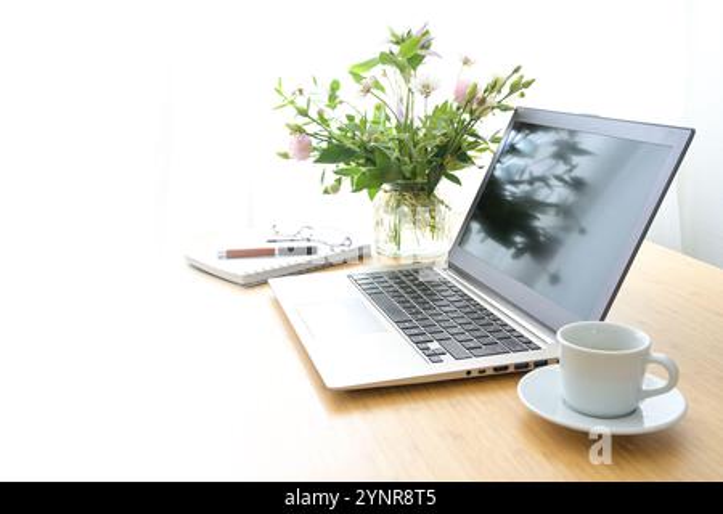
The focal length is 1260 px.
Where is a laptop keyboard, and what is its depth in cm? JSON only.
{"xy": [439, 315], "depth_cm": 124.1}
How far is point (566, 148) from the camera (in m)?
1.26
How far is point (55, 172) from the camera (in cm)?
186.4
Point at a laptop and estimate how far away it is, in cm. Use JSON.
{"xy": [498, 259], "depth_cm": 131.5}
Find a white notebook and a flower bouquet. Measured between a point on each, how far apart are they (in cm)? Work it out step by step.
White notebook: pixel (270, 264), depth ≈ 144.6 cm
Flower bouquet: pixel (399, 138), depth ≈ 143.8 cm
Difference across the image ≈ 20.5 cm
Depth difference = 144.6 - 143.8 = 0.8 cm
Distance = √(difference across the image² + depth difference²) = √(20.5² + 0.8²) = 20.5 cm
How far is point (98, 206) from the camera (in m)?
1.90
